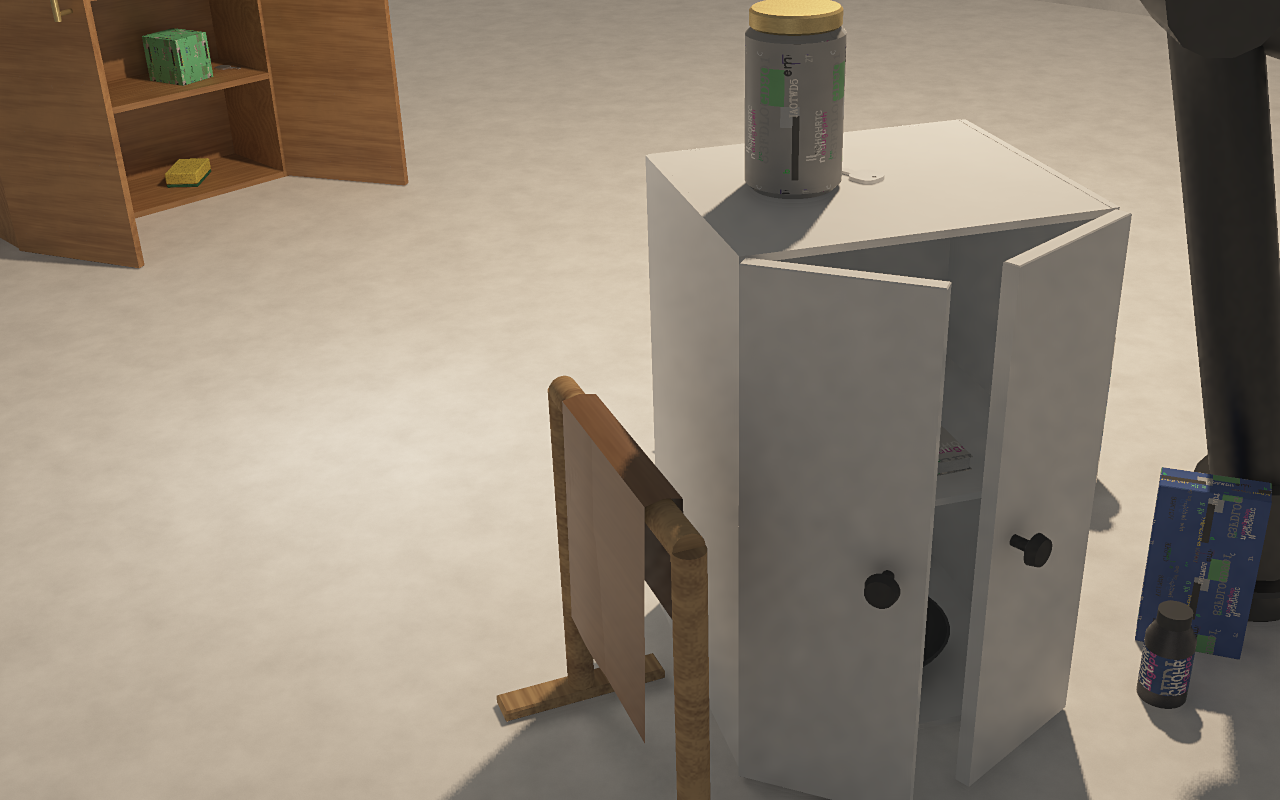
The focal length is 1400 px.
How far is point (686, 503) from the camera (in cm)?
128.5
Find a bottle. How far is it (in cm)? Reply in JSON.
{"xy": [1167, 657], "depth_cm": 126.7}
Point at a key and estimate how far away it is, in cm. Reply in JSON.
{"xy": [864, 176], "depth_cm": 116.3}
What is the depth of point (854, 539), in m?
1.07
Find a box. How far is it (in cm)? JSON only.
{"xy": [1206, 554], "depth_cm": 131.5}
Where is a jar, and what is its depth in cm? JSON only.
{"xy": [794, 97], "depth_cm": 108.4}
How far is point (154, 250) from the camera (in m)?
2.45
